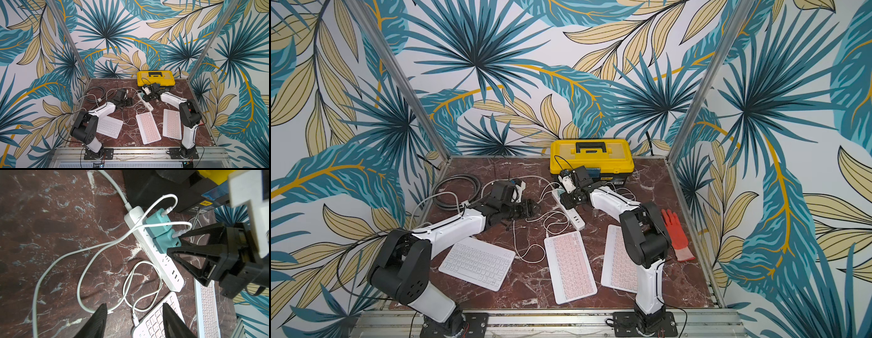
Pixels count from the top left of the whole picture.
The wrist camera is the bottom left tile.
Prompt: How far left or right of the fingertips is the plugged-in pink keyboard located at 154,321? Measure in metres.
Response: Right: 0.046 m.

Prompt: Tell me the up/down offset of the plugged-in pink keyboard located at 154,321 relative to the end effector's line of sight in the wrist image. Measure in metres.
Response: Down: 0.137 m.

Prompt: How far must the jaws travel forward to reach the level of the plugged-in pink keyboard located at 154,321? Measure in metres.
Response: Approx. 0.064 m.

